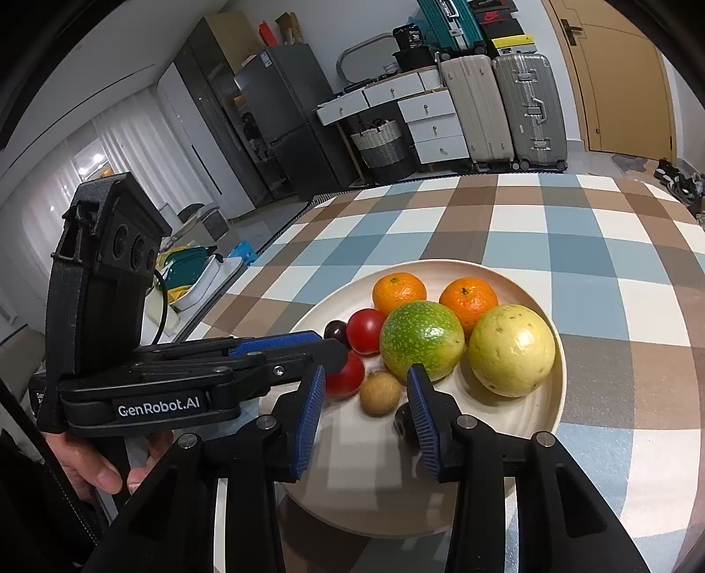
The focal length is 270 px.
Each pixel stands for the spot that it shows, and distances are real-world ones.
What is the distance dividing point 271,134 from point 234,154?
67.5 centimetres

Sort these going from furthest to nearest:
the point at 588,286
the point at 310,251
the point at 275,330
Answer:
the point at 310,251, the point at 275,330, the point at 588,286

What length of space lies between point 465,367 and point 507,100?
5.508 feet

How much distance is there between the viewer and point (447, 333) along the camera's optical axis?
12.1 centimetres

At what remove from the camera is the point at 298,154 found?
1933 mm

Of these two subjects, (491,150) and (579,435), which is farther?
(491,150)

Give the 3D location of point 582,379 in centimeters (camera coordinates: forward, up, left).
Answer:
(10.8, -4.1, -11.9)

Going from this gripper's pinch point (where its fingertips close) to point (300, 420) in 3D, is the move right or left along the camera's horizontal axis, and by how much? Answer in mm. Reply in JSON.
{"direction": "left", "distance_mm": 22}

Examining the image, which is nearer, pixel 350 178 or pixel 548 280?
pixel 548 280

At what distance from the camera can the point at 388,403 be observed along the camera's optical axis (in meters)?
0.139

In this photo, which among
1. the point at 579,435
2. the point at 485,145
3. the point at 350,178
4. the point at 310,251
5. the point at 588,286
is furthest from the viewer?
the point at 350,178

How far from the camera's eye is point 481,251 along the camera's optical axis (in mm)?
220

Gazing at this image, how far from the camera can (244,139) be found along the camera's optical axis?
2.049m

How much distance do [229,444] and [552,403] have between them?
128mm

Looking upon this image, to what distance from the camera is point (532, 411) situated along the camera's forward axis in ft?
0.344

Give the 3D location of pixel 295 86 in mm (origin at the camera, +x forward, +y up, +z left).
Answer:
(1504, 1663, 527)

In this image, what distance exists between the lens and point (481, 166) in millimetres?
1483

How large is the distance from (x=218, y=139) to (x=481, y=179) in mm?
2858

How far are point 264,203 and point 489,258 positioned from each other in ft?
9.664

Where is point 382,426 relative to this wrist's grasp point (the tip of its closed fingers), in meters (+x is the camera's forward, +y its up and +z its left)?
(0.010, -0.031, -0.008)

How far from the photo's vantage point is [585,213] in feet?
0.651

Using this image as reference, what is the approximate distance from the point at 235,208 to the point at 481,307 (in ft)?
10.918

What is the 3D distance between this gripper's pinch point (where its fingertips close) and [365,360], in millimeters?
47

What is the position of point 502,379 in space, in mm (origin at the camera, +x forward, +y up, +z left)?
(104, -32, -60)

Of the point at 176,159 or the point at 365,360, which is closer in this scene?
the point at 365,360

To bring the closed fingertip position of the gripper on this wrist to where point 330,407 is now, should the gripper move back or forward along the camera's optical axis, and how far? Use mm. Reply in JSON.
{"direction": "forward", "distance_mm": 31}

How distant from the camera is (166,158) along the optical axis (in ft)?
6.923
